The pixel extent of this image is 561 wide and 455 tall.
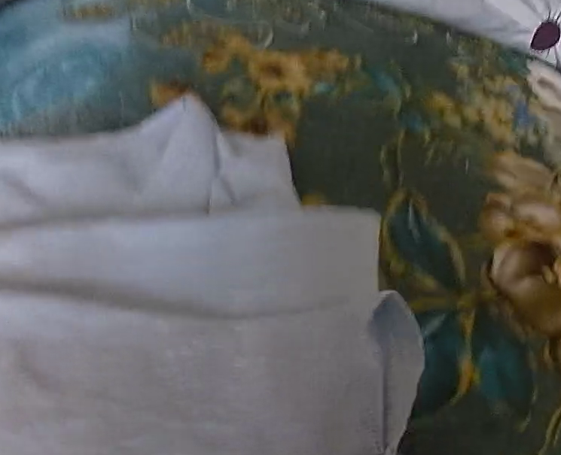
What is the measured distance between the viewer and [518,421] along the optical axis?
171 mm

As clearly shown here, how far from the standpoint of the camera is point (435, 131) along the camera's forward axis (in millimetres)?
281

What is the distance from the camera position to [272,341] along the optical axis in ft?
0.514

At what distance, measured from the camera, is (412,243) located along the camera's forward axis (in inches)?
8.66

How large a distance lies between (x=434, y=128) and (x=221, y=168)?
5.76 inches

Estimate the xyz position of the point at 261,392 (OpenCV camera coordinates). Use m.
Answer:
(-0.007, 0.054, 0.147)

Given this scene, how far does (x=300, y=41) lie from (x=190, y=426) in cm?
26.5

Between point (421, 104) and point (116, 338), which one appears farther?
point (421, 104)

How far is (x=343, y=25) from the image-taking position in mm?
341

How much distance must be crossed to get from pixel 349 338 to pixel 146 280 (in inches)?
3.08

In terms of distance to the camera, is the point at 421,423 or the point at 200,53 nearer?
the point at 421,423

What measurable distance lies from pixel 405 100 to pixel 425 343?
6.88 inches

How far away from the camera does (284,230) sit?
187mm

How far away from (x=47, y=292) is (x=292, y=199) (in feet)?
0.355

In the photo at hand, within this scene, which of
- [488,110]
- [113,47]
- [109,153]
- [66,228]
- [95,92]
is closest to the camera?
[66,228]

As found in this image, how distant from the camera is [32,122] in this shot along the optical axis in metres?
0.228

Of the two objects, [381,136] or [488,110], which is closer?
[381,136]

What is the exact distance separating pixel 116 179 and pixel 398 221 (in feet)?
0.450

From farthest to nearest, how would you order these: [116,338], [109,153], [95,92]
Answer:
[95,92] > [109,153] > [116,338]

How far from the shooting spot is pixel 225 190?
20.2 cm

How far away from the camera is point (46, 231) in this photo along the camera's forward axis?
17.8 cm

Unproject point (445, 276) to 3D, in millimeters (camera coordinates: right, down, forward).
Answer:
(79, 22, 211)

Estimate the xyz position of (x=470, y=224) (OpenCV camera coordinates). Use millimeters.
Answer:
(101, -5, 236)
